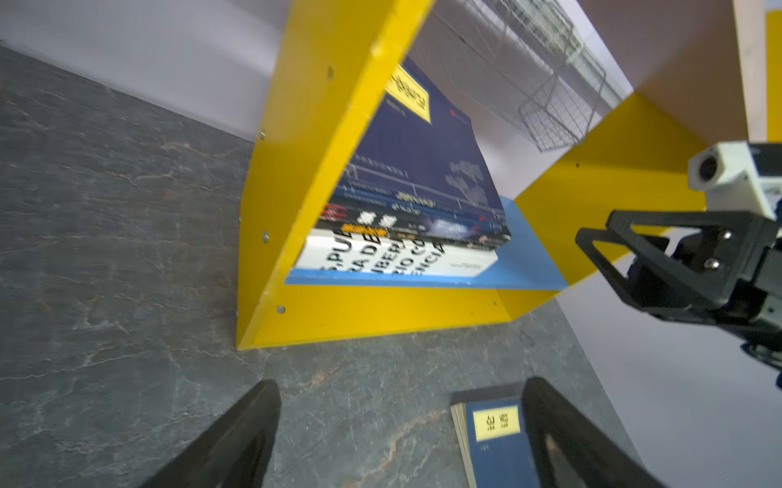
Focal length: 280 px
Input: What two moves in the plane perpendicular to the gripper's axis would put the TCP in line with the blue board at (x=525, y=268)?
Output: right 212 mm / down 147 mm
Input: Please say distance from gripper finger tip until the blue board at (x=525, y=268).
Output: 403 mm
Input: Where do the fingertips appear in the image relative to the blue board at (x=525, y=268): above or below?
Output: below
